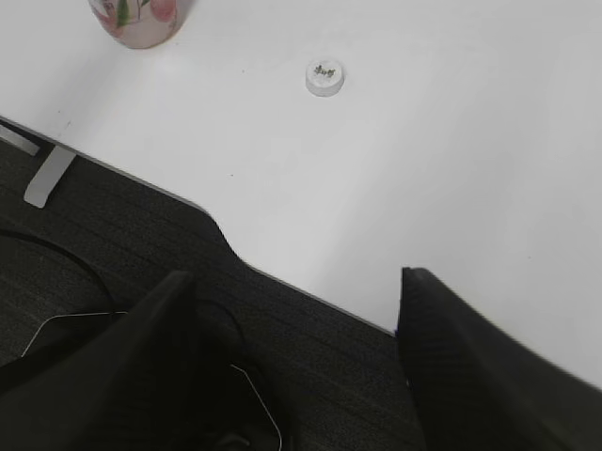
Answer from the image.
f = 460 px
Question: For my lab report, what is the width of the white cap? Use millimeters.
Answer: around 29mm

Question: how far away is the white cap from the camera in this shot
Use millimeters.
Answer: around 361mm

